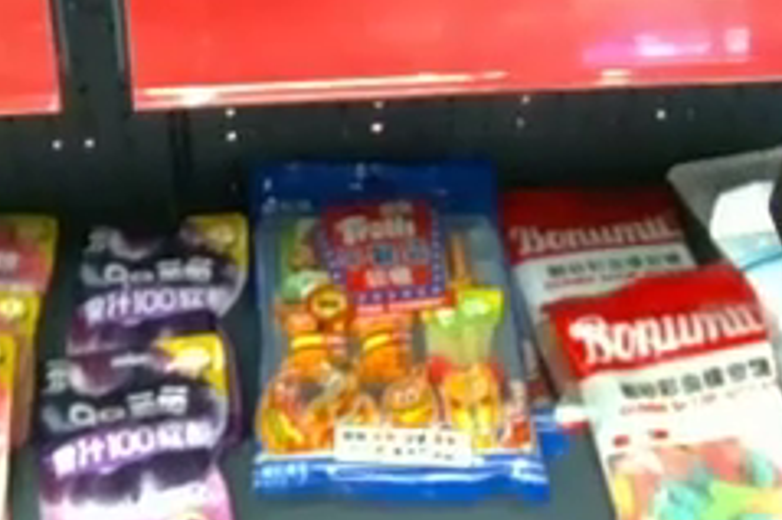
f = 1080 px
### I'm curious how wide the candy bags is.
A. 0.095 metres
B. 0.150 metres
B

